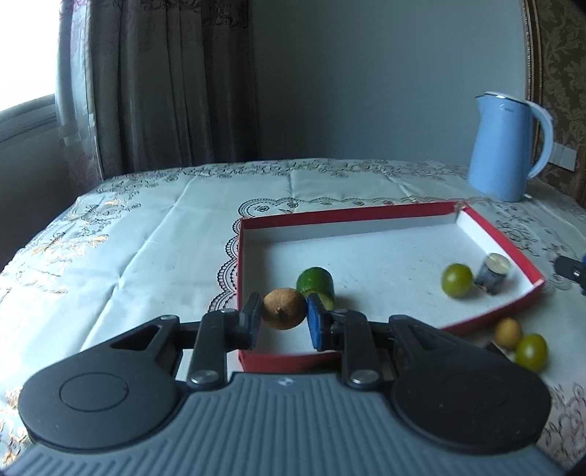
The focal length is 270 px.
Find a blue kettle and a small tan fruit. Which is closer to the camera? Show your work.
Blue kettle: at (499, 171), depth ≈ 44.4 cm
Small tan fruit: at (284, 304), depth ≈ 13.3 cm
Depths: 13.3 < 44.4
Answer: small tan fruit
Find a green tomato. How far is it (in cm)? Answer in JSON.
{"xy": [456, 278], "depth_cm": 22.5}
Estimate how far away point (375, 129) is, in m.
1.135
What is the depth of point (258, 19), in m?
1.037
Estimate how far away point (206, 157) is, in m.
0.995
